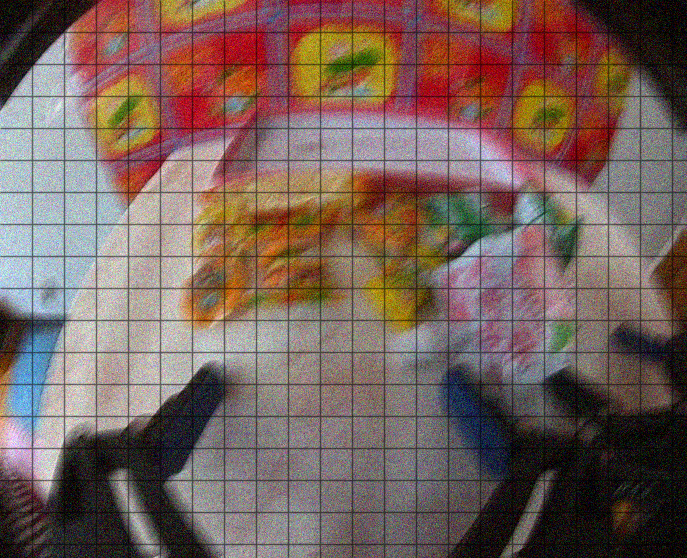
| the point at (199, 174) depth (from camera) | 0.218 meters |
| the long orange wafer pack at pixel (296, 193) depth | 0.134 meters |
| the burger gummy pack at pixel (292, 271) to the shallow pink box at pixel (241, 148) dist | 0.163 meters |
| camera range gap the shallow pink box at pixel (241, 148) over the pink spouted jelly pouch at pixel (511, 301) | 0.108 meters |
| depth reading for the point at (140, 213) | 0.183 meters |
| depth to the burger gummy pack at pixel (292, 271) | 0.120 meters |
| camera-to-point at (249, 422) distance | 0.100 meters |
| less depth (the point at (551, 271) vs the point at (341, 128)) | the point at (551, 271) |
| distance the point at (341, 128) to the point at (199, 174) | 0.172 meters |
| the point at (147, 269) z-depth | 0.147 meters |
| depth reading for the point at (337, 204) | 0.138 meters |
